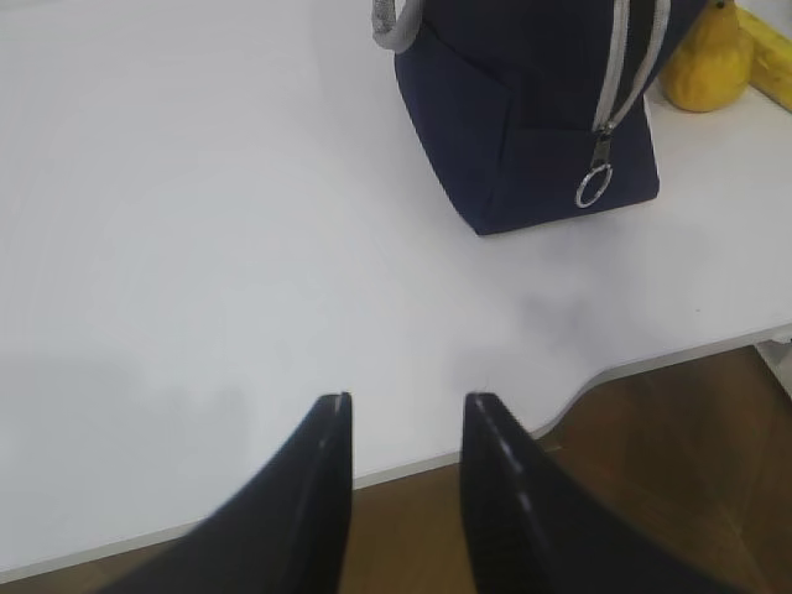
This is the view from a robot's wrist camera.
> Along the approach axis, how far is the pear at x=707, y=62 ahead of the jaws?
372 mm
> Give the depth of the navy lunch bag at x=533, y=110 relative to the camera.
336 mm
> How far is the navy lunch bag at x=533, y=110 laterally from where the fingertips are?
72 mm right
> Left/right offset of the pear at x=707, y=62 with respect to the end effector?
221 mm right
